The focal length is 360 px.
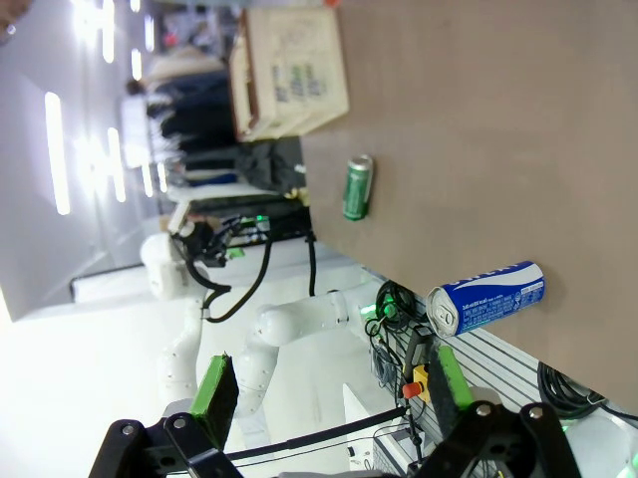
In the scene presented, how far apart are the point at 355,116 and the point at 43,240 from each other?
2.32 m

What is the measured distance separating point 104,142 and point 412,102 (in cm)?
265.2

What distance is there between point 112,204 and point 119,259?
1.410 feet

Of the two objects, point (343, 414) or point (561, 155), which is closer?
point (561, 155)

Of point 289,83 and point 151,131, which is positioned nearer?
point 289,83

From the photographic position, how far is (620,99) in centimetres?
21.2

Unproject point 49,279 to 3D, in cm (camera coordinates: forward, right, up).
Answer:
(197.5, -186.2, -21.9)

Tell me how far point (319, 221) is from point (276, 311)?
323mm

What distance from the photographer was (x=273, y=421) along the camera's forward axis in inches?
76.12

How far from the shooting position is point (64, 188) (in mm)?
2178

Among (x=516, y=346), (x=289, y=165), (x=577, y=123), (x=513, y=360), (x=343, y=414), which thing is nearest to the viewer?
(x=577, y=123)

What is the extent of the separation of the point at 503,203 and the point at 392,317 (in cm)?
58.5

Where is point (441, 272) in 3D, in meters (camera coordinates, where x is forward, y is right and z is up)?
(0.532, 0.179, -0.038)

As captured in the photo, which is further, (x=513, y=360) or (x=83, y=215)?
(x=83, y=215)

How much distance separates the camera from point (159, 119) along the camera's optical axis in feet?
4.98

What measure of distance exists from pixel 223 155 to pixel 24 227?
4.864ft

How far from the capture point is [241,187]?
5.317 ft

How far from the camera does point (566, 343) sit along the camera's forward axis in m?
0.32

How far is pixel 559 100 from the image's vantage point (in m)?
0.28

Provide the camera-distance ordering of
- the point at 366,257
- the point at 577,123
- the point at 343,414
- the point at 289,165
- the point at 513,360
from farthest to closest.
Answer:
the point at 343,414
the point at 289,165
the point at 366,257
the point at 513,360
the point at 577,123

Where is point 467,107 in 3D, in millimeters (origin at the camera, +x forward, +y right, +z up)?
(406, 179, 175)

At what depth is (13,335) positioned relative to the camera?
1.54 metres

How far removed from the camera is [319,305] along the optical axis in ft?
3.15
